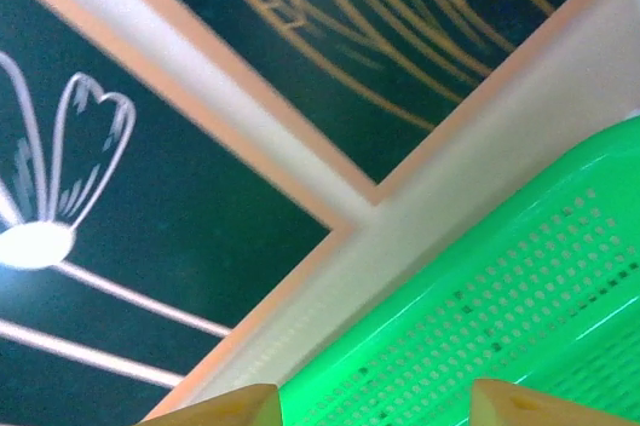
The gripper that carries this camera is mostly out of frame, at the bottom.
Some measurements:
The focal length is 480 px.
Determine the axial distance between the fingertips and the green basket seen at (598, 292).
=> Around 6.4 inches.
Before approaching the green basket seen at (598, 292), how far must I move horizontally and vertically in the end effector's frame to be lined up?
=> Right by 5.3 inches, down by 3.2 inches.
